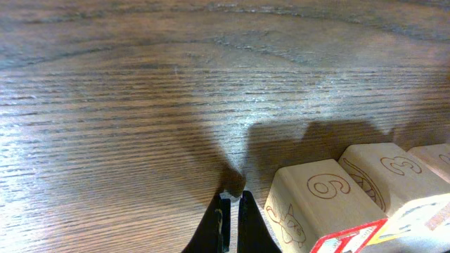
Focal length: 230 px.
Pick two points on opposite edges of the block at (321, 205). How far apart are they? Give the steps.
Physical span ≈ 4.3 cm
Endpoints: (265, 205), (375, 205)
Span in the image = 375 - 265 = 110 px
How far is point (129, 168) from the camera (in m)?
0.072
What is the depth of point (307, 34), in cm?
6.2
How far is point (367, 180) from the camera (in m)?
0.089
